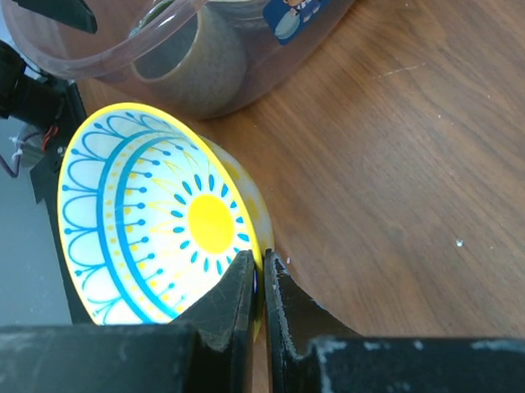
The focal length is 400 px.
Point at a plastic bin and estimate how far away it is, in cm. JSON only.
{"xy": [193, 39], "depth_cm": 30.8}
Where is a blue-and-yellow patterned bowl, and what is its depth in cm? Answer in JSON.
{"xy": [156, 216], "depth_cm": 20.5}
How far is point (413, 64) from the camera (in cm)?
34.2
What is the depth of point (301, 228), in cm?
35.8
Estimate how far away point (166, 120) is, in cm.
14.7
